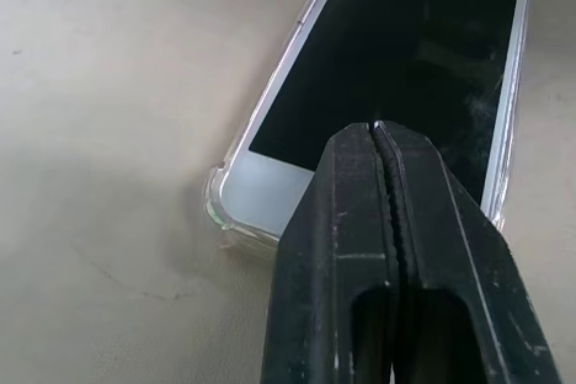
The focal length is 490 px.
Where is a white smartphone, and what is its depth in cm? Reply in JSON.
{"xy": [408, 37], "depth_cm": 12.5}
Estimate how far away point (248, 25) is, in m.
0.138
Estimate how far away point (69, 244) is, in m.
0.102
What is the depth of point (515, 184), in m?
0.110
